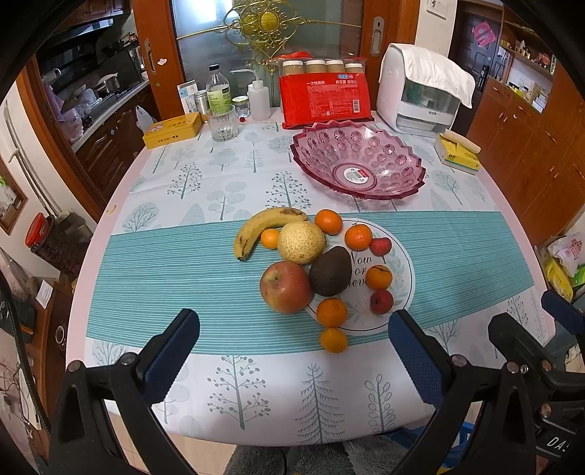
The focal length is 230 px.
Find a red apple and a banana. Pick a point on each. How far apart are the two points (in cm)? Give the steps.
Red apple: at (286, 287), depth ≈ 27.1 cm
Banana: at (269, 224), depth ≈ 36.1 cm
Offset across the image ≈ 9.0 cm
Depth offset = 36.1 - 27.1 = 9.0 cm
Distance = √(offset across the image² + depth offset²) = √(9.0² + 9.0²) = 12.7 cm
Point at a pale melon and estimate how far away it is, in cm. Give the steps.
Pixel: (301, 242)
Edges: (278, 236), (324, 248)
Apparent size = √((324 - 278)² + (248 - 236)²) = 48 px
Real size ≈ 6.5 cm
Distance from the camera = focal length · real size / apparent size = 230 · 6.5 / 48 = 31.1 cm
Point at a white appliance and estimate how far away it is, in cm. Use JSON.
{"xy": [424, 91], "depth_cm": 45.2}
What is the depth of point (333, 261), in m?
0.293
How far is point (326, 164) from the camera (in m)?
0.471
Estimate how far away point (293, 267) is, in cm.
28.7
